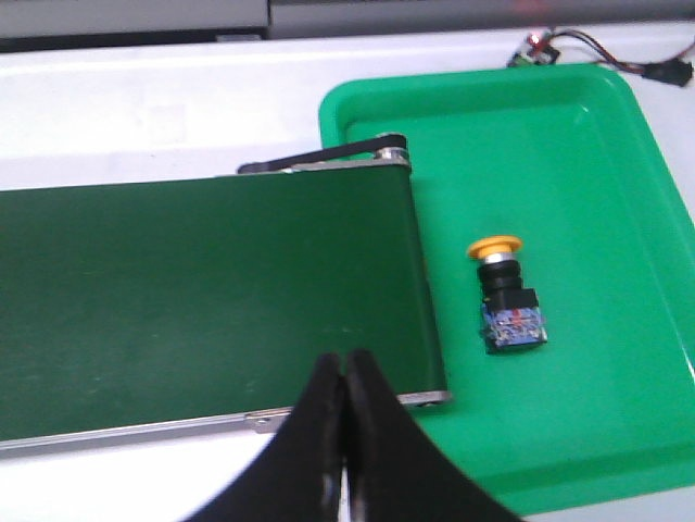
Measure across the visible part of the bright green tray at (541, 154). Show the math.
Physical size ~ 31.8 cm
Edge pixels: (470, 73), (616, 497)
Apparent size = sqrt((616 - 470)**2 + (497 - 73)**2) = 448 px
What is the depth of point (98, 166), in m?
0.414
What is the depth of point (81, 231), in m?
0.318
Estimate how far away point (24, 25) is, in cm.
44.0
